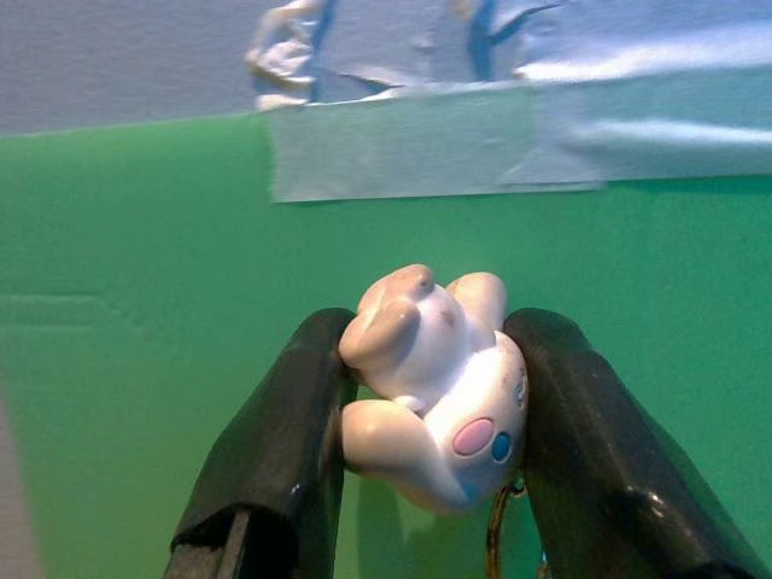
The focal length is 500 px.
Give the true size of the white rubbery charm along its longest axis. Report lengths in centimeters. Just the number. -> 3.9
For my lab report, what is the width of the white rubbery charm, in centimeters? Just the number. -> 2.5
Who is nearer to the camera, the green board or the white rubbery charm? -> white rubbery charm
